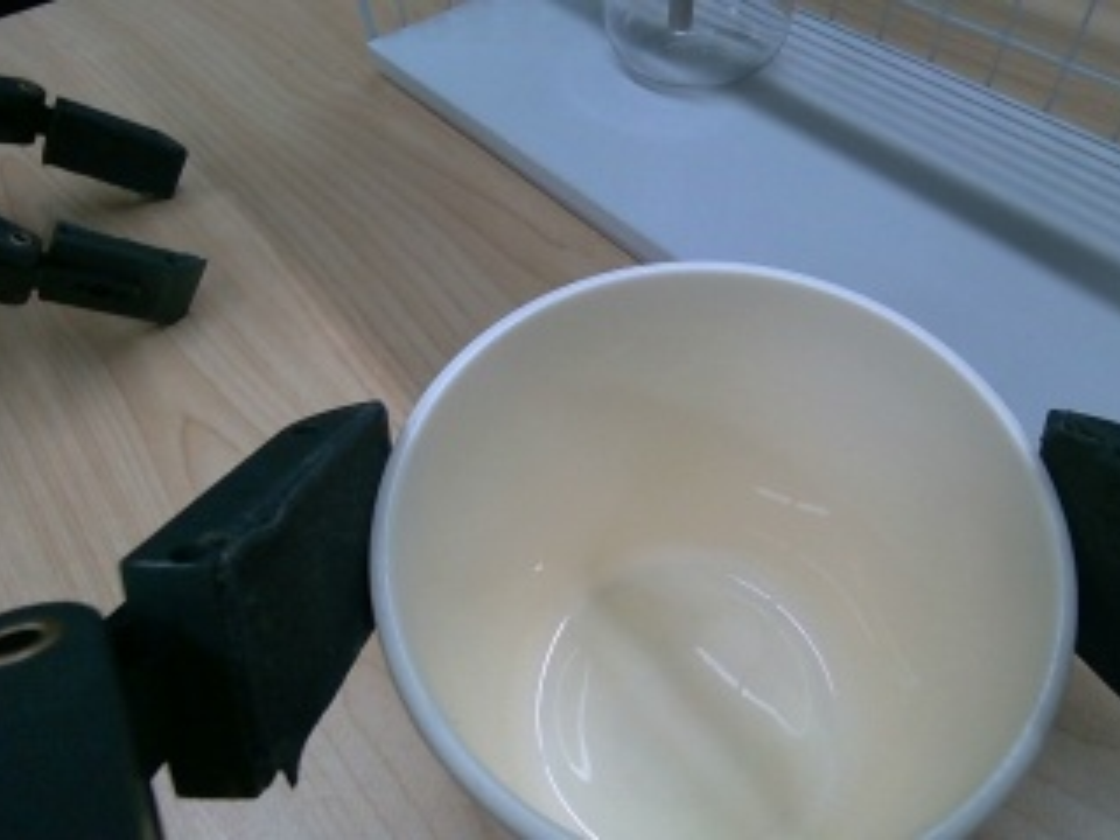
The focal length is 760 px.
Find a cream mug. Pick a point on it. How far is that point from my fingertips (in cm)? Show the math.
Where the fingertips would meet: pixel (706, 464), depth ≈ 11.2 cm
Cream mug: pixel (726, 586), depth ≈ 14.6 cm
Ahead = object depth - fingertip depth = 14.6 - 11.2 = 3.4 cm
Right of the fingertips ≈ 0.6 cm
Down from the fingertips ≈ 2.5 cm
Straight-line distance = √(ahead² + right² + down²) = √(3.4² + 0.6² + 2.5²) = 4.3 cm
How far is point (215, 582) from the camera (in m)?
0.060
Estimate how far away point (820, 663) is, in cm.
13.2
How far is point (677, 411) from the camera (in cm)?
12.6
